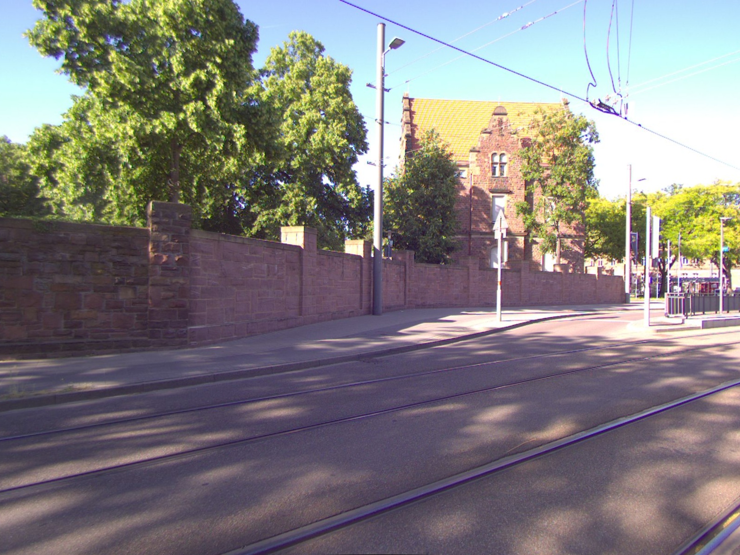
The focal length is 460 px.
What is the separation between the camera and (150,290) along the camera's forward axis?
29.1 feet

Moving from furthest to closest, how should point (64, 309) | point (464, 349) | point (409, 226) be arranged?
point (409, 226) → point (464, 349) → point (64, 309)

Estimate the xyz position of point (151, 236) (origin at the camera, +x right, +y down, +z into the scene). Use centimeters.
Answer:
(-416, -75, 882)

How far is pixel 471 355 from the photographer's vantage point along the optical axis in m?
9.18

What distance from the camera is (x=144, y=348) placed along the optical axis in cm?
876

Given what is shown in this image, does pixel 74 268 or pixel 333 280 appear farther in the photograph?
pixel 333 280

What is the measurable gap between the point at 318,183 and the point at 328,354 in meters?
25.9

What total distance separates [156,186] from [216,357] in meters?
14.6

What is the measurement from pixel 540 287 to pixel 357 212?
47.6 ft

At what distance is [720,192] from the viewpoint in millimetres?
49615

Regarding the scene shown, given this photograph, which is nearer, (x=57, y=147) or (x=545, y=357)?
(x=545, y=357)

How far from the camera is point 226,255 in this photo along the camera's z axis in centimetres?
1023

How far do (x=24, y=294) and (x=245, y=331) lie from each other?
4.21m

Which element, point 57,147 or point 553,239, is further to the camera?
point 553,239

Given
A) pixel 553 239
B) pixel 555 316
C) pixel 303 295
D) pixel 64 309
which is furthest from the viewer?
pixel 553 239

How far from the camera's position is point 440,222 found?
26.4m

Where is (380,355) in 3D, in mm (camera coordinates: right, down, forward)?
(222, 1529, 9226)

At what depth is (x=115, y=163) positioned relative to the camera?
15.2 m

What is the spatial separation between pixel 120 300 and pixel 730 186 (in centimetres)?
5947

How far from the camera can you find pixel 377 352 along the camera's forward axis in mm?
9539

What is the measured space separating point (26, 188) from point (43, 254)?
65.6m

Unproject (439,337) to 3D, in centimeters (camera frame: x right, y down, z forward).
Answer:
(175, 147, 1144)

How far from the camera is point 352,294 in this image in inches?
641
